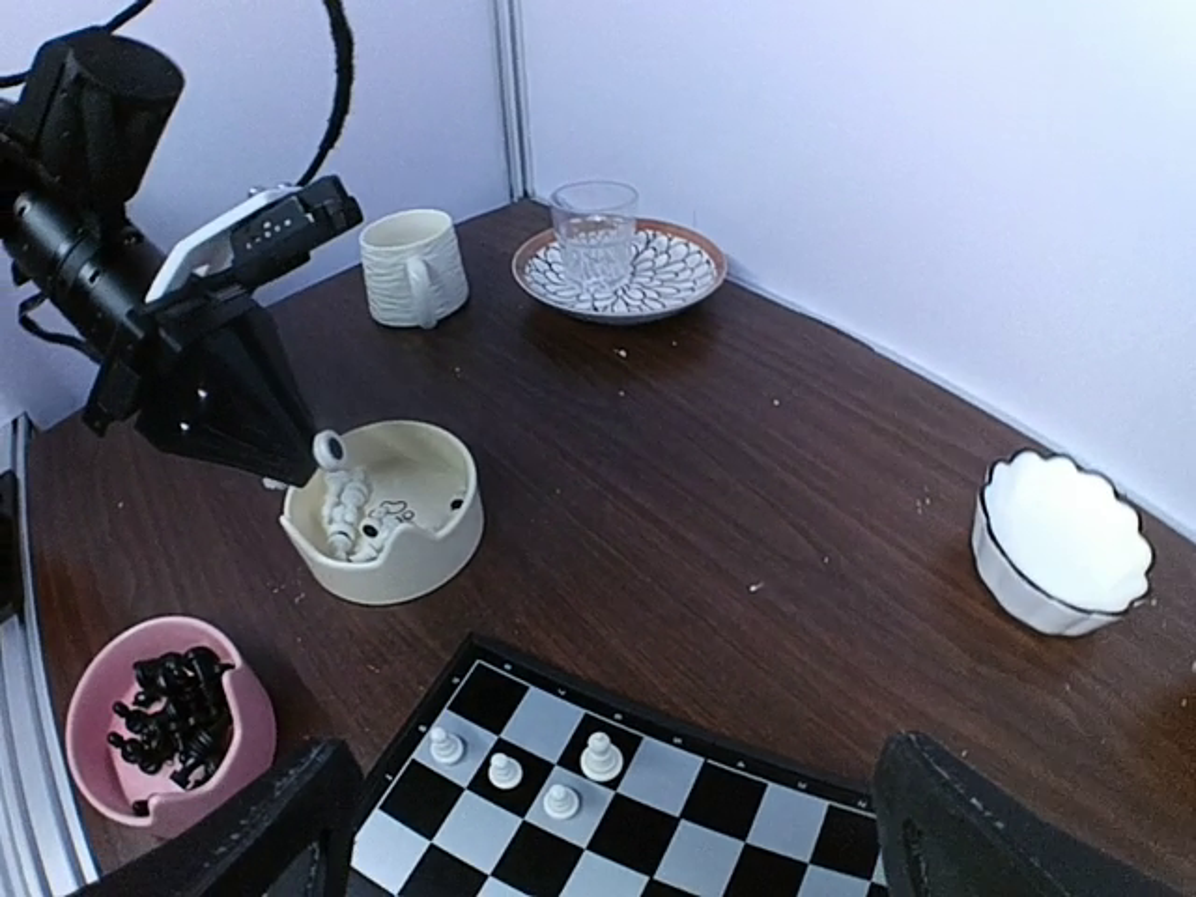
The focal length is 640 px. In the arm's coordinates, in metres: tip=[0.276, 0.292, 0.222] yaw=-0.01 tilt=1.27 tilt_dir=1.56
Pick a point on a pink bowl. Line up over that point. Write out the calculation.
Pink bowl: at (109, 783)
Spot straight below the gripper: below the picture
Offset right in the picture ≈ -0.285 m
Offset up in the picture ≈ 0.026 m
Picture right, in the arm's axes = (cos(yaw), sin(yaw)) = (cos(-0.01), sin(-0.01)) = (1.000, -0.010)
Picture up, in the arm's axes = (-sin(yaw), cos(yaw)) = (0.010, 1.000)
Move = offset right × picture right + offset up × picture up = -0.285 × (1.000, -0.010) + 0.026 × (0.010, 1.000) = (-0.285, 0.029) m
Target = tip + move = (0.276, 0.292) + (-0.285, 0.029) = (-0.009, 0.321) m
Length of the move = √((-0.285)² + 0.029²) = 0.286 m
Lined up already (within 0.02 m)? 0.286 ≥ 0.02, so no
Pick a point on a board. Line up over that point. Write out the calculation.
Board: at (703, 813)
Spot straight below the gripper: below the picture
Offset right in the picture ≈ 0.036 m
Offset up in the picture ≈ 0.047 m
Picture right, in the arm's axes = (cos(yaw), sin(yaw)) = (cos(-0.01), sin(-0.01)) = (1.000, -0.010)
Picture up, in the arm's axes = (-sin(yaw), cos(yaw)) = (0.010, 1.000)
Move = offset right × picture right + offset up × picture up = 0.036 × (1.000, -0.010) + 0.047 × (0.010, 1.000) = (0.036, 0.047) m
Target = tip + move = (0.276, 0.292) + (0.036, 0.047) = (0.312, 0.339) m
Length of the move = √(0.036² + 0.047²) = 0.059 m
Lined up already (within 0.02 m)? 0.059 ≥ 0.02, so no
